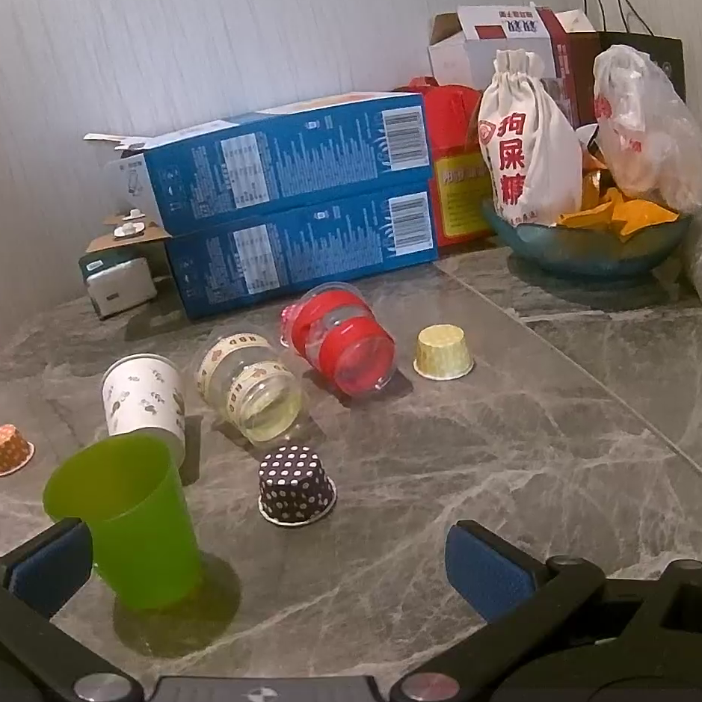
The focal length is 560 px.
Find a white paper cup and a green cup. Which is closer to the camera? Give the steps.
White paper cup: at (141, 387), depth ≈ 39.1 cm
Green cup: at (120, 485), depth ≈ 29.4 cm
Comparison: 29.4 < 39.1
Closer to the camera: green cup
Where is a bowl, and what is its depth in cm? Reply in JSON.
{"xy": [569, 252], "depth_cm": 45.2}
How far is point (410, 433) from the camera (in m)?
0.372
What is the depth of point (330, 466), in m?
0.364
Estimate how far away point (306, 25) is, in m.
0.691
